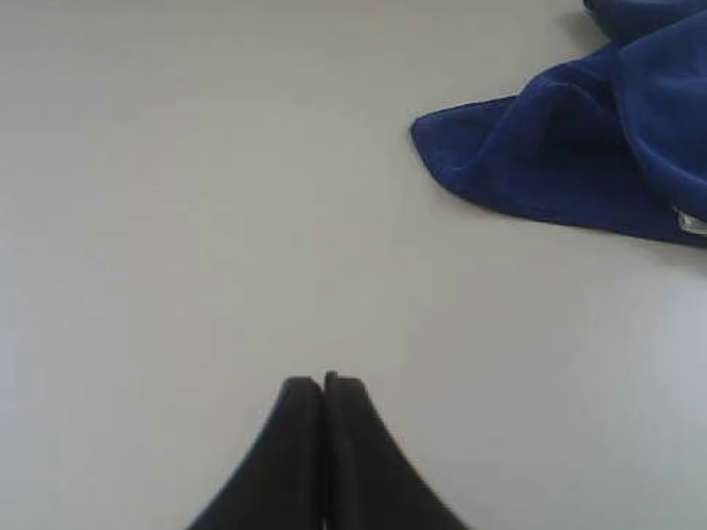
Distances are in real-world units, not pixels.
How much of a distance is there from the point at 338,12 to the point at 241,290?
0.282 metres

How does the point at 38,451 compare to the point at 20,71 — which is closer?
the point at 38,451

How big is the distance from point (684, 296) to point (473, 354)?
0.095m

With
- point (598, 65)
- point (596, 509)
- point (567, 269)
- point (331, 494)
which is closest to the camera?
point (331, 494)

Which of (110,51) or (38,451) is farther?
(110,51)

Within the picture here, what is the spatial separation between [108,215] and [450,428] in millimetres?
188

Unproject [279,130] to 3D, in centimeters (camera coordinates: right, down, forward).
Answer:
(-4.1, -7.4, 38.7)

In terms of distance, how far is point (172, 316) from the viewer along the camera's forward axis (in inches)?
11.41

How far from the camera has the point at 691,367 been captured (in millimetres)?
274

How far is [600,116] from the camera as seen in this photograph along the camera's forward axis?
379 millimetres

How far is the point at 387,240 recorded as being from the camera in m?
0.322

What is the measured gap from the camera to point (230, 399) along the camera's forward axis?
0.856ft

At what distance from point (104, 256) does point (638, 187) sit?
10.02 inches

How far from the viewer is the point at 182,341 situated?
0.281 m

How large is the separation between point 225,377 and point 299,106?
0.634ft

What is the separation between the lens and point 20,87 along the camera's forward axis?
0.412 metres

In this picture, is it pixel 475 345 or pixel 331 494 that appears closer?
pixel 331 494

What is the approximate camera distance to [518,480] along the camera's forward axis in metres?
0.241

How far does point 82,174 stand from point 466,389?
219 mm

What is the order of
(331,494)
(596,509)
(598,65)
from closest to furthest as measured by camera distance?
1. (331,494)
2. (596,509)
3. (598,65)

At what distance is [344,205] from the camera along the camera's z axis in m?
0.339

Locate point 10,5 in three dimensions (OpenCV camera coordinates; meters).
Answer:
(-0.245, -0.186, 0.494)

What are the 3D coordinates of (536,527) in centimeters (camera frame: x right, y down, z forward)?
(5.6, 8.1, 22.9)
